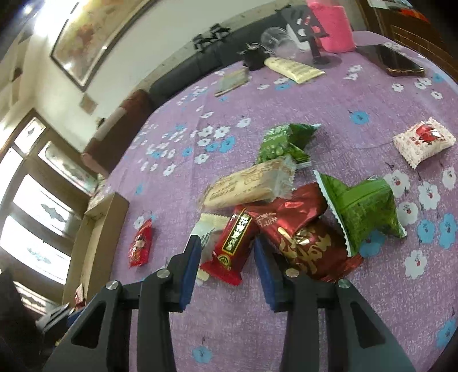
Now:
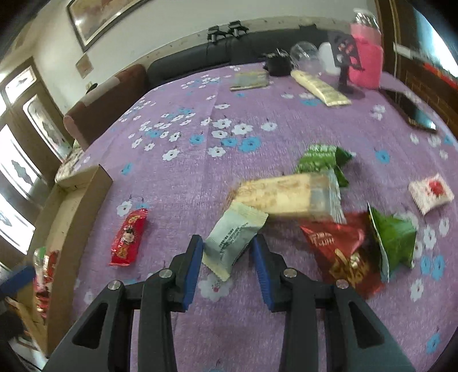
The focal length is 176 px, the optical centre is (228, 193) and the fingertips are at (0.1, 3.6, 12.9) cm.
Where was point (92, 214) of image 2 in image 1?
[116, 233]
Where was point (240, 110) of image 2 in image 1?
[220, 114]
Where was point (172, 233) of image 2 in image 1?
[171, 234]
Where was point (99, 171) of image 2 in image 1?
[115, 197]
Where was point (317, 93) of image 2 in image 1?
[289, 75]
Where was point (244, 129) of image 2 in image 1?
[223, 132]
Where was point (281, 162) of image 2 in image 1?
[252, 153]
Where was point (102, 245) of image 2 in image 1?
[125, 255]
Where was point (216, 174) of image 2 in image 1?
[200, 178]
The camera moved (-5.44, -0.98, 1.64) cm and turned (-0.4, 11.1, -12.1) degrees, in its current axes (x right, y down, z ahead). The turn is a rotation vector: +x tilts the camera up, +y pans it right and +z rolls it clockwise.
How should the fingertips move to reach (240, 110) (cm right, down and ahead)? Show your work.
In image 1: (220, 114)
Lens distortion: small
Without the rotation = (220, 114) rotated by (0.4, -11.1, 12.1) degrees = (203, 107)
Shift in x = 203 - 240 = -37 px
Pixels from centre = 203 - 228 = -25 px
Depth = (focal length * move right - pixels from centre * move ahead) / shift = (176 * (-5.44) - (-25) * 1.64) / (-37) = (-957.44 - (-41)) / (-37) = -916.44 / (-37) = 24.8 cm
Right of the camera ≈ 1.9 cm
Down from the camera ≈ -12.8 cm
Offset = (right, down, depth) - fingertips = (1.9, -12.8, 24.8) - (0.1, 3.6, 12.9) = (1.8, -16.4, 11.9) cm
Between the fingers? no
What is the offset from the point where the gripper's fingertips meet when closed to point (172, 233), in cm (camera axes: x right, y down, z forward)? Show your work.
In image 1: (171, 234)
Lens distortion: small
Without the rotation = (171, 234) rotated by (0.4, -11.1, 12.1) degrees = (122, 219)
Shift in x = 122 - 172 = -50 px
Pixels from centre = 122 - 228 = -106 px
Depth = (focal length * move right - pixels from centre * move ahead) / shift = (176 * (-5.44) - (-106) * 1.64) / (-50) = (-957.44 - (-173.84)) / (-50) = -783.6 / (-50) = 15.7 cm
Right of the camera ≈ -5.3 cm
Down from the camera ≈ 3.7 cm
Offset = (right, down, depth) - fingertips = (-5.3, 3.7, 15.7) - (0.1, 3.6, 12.9) = (-5.4, 0.1, 2.8) cm
Between the fingers? no
